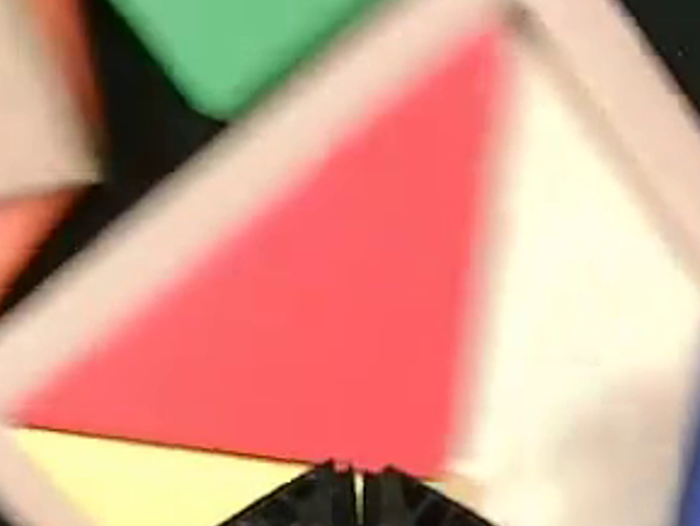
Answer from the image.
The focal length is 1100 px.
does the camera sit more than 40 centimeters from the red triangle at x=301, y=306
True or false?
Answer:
false
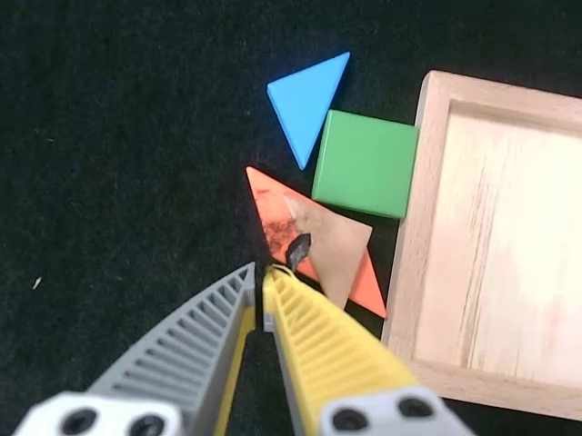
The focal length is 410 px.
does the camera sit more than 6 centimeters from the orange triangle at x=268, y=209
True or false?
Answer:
true
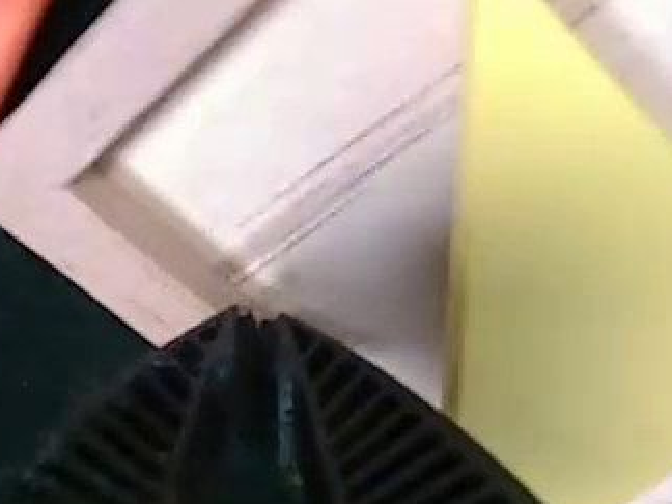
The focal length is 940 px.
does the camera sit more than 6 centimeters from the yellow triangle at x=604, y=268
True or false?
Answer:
true
